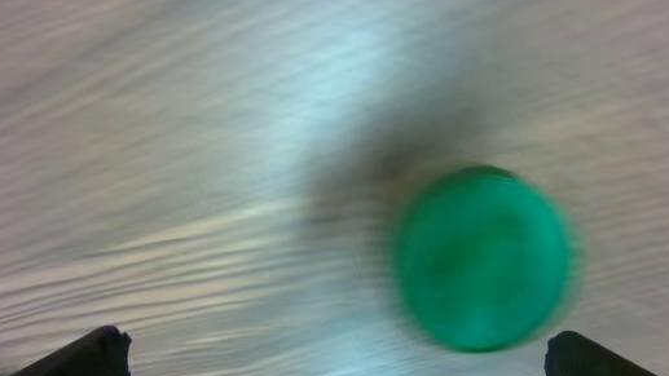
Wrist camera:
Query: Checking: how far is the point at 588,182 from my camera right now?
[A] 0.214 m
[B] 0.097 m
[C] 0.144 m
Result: A
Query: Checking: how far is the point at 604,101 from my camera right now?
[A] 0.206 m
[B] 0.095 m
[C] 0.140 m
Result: A
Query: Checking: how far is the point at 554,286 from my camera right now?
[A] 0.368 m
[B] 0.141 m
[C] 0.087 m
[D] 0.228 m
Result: B
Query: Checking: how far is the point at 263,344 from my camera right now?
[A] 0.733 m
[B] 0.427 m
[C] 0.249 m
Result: C
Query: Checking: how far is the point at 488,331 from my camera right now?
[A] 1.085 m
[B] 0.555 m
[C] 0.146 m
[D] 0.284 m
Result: C
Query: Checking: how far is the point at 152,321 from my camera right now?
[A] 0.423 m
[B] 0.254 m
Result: B
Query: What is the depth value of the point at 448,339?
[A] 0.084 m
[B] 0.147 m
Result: B
